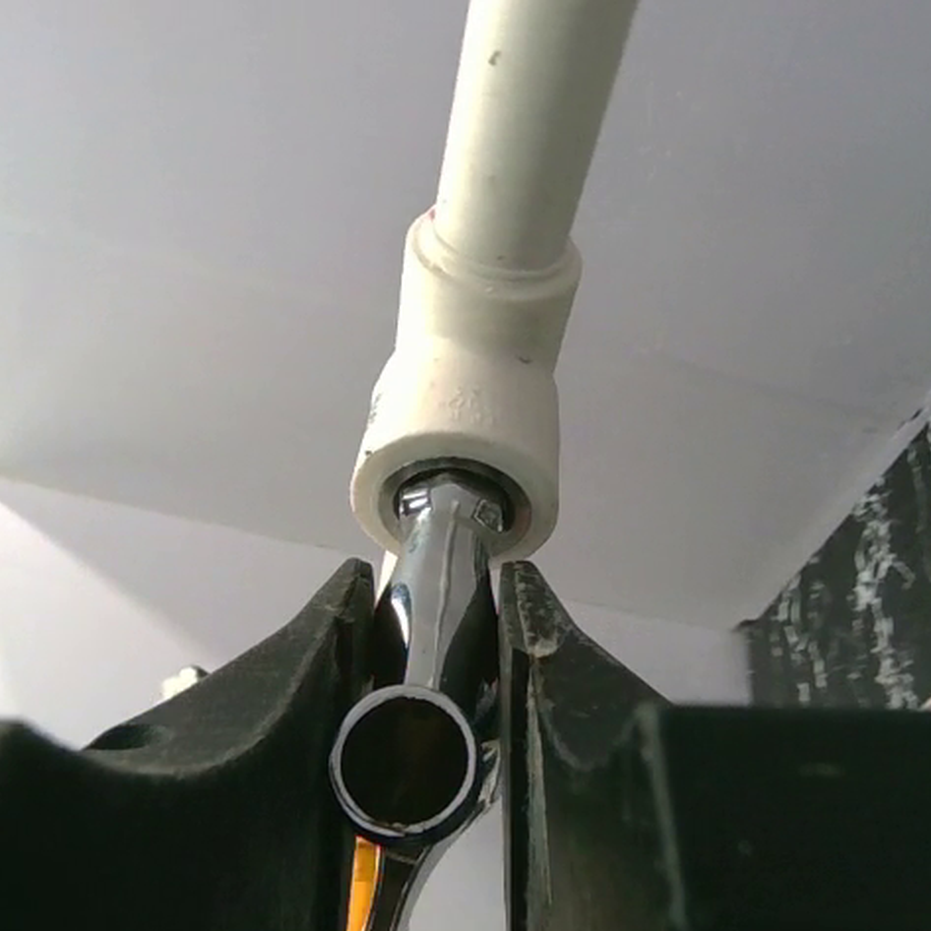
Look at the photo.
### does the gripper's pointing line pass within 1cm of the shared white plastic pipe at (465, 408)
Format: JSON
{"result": false}

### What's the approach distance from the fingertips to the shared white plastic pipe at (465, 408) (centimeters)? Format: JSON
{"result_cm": 2.0}

